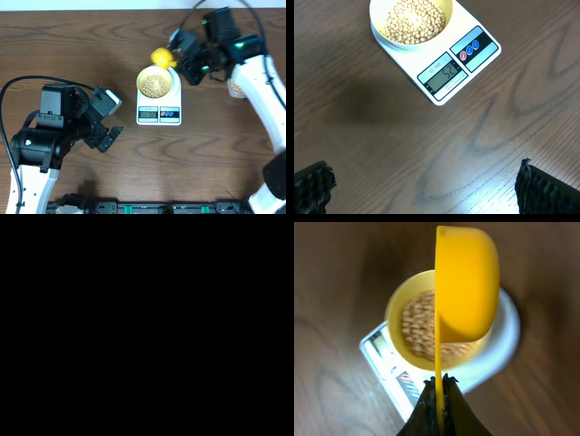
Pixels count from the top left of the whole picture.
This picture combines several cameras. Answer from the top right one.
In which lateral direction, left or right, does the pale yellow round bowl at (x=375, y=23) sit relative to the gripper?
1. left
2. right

1

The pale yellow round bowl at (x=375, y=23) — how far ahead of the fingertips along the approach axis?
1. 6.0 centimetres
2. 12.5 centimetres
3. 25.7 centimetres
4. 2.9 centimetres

3

